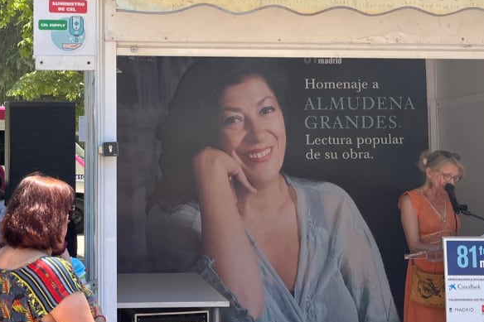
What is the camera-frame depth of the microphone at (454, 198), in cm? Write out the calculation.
Edge pixels: (446, 183), (465, 213)
Real size across the view ≈ 21.8 cm
Apparent size = √((465 − 446)² + (213 − 183)²) = 36 px
Focal length ≈ 760 px
Distance = focal length × real size / apparent size = 760 × 21.8 / 36 = 460.2 cm
